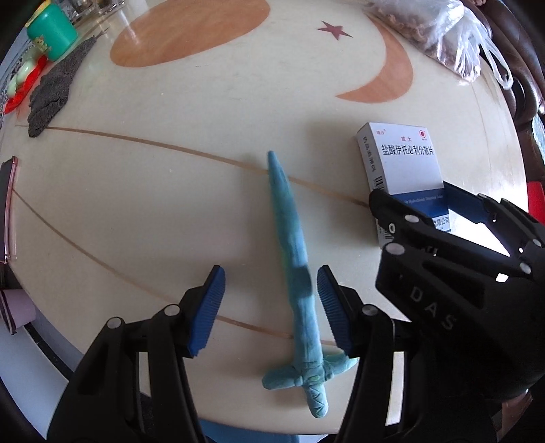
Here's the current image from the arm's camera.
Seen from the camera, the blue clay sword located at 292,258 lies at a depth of 11.9cm.
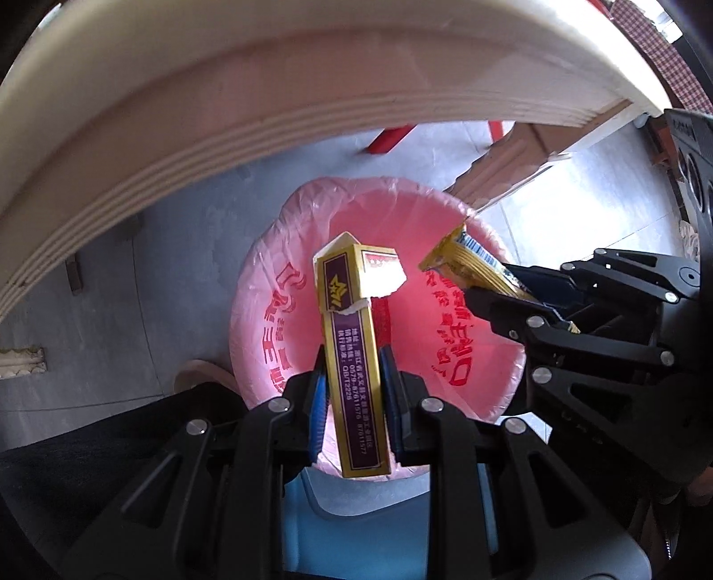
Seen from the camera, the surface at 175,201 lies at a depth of 44.5cm.
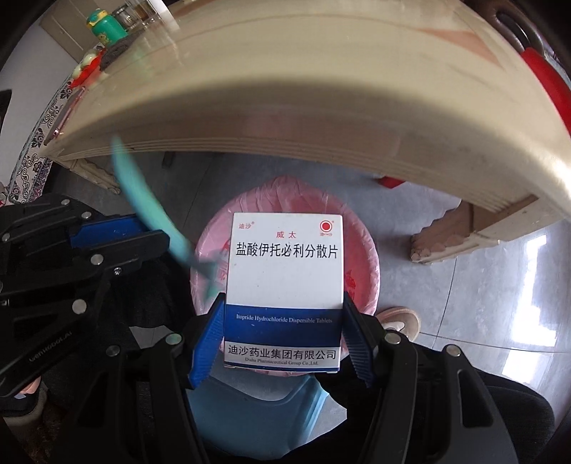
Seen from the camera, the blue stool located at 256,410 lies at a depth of 28.4cm.
